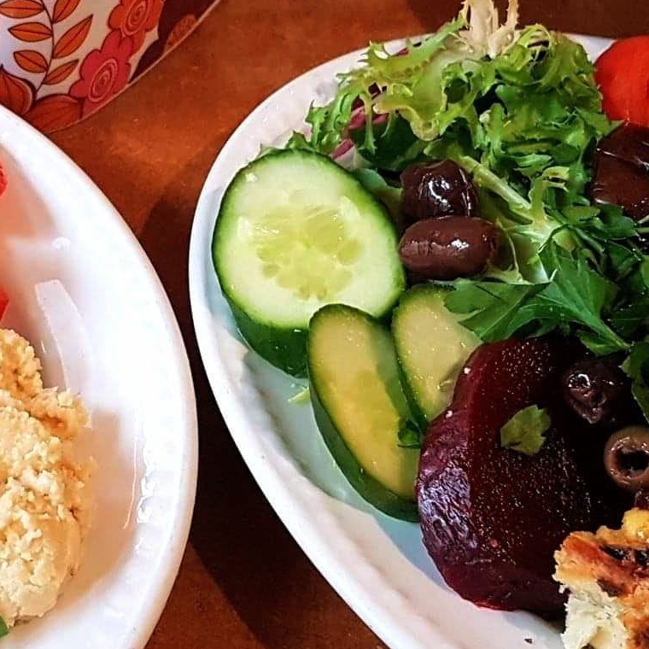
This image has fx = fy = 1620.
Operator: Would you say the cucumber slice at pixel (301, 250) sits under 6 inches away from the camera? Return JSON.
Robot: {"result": false}
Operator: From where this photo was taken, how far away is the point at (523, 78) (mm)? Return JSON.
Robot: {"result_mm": 424}
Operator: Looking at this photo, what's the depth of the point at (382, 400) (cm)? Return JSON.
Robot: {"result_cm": 36.9}
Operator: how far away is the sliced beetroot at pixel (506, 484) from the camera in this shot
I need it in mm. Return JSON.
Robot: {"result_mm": 342}
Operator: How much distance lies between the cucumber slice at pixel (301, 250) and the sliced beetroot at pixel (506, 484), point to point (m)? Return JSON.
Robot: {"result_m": 0.081}
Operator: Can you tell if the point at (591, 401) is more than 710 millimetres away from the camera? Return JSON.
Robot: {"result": false}
